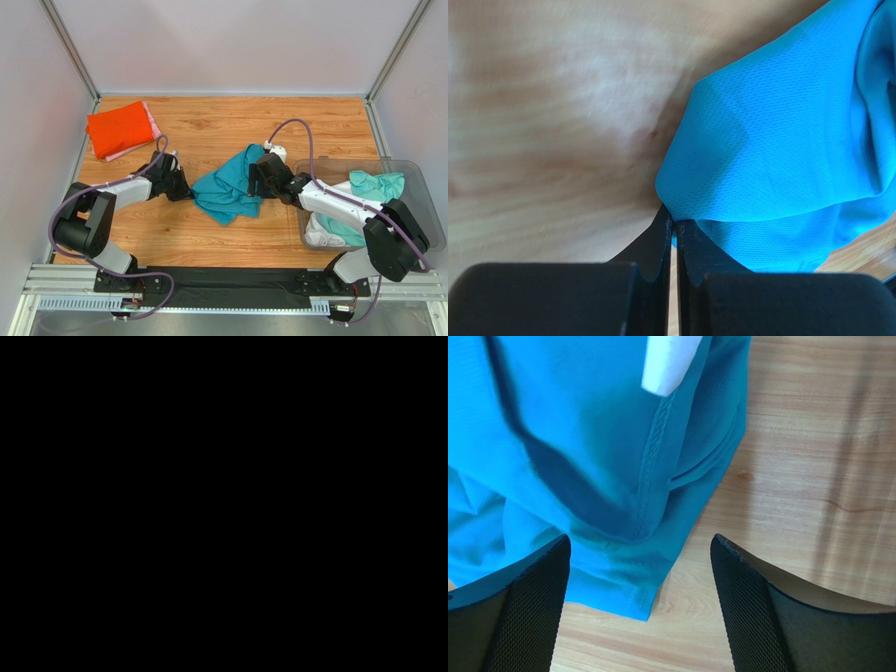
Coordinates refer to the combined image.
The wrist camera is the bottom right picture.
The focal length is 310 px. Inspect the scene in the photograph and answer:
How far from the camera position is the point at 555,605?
0.401ft

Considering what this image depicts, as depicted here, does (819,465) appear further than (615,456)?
Yes

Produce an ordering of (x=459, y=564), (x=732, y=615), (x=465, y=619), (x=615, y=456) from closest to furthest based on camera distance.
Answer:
1. (x=465, y=619)
2. (x=732, y=615)
3. (x=615, y=456)
4. (x=459, y=564)

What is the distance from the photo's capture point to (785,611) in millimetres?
77

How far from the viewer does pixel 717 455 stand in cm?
16.9

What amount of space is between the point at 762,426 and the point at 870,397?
0.055 meters

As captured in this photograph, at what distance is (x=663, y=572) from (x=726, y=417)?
0.315ft

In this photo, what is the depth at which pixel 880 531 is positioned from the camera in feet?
0.613

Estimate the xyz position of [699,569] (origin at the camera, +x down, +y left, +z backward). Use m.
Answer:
(0.042, -0.018, -0.206)

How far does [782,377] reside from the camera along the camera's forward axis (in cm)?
17.5

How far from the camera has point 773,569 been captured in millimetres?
105

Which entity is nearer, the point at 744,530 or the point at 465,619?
the point at 465,619

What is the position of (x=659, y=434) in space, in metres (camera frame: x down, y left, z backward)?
(-0.032, 0.006, -0.144)

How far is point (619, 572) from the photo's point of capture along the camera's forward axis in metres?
0.178

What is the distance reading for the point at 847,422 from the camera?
177mm

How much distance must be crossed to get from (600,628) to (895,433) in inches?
8.69

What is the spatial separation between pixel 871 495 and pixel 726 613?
115 mm

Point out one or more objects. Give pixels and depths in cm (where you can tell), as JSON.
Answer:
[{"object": "crumpled teal t-shirt", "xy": [519, 440], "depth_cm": 14.9}, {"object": "white label", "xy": [668, 360]}]
